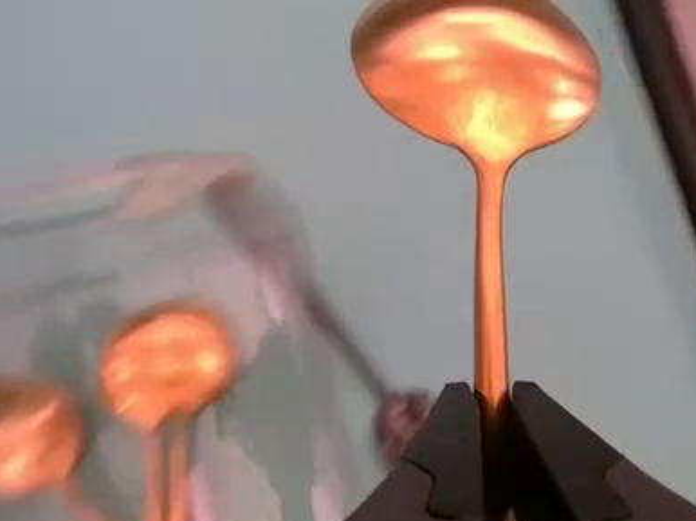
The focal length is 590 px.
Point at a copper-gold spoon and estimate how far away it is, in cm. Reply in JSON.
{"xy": [9, 422], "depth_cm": 24.2}
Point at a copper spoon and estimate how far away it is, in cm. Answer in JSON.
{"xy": [478, 69], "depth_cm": 10.5}
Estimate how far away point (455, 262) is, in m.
0.309
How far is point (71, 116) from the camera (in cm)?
27.3
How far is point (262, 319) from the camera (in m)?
0.285
